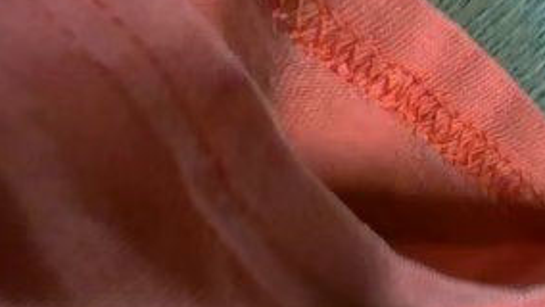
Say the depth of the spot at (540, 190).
90 mm
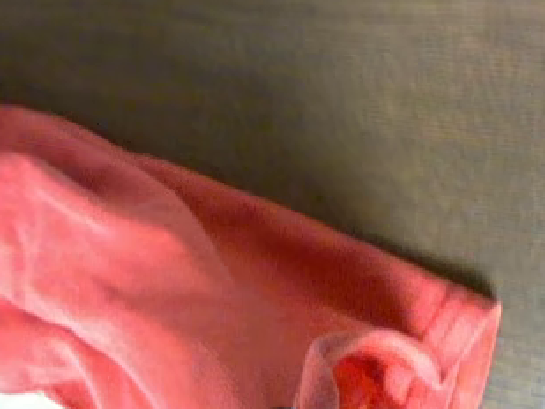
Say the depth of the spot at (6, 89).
261 mm
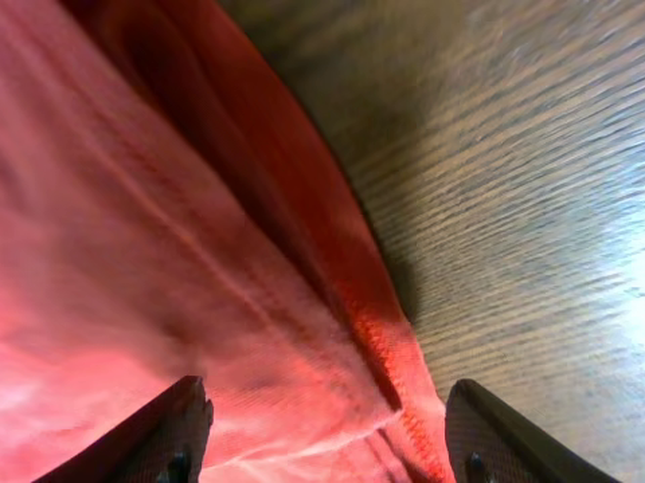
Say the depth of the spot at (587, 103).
81 mm
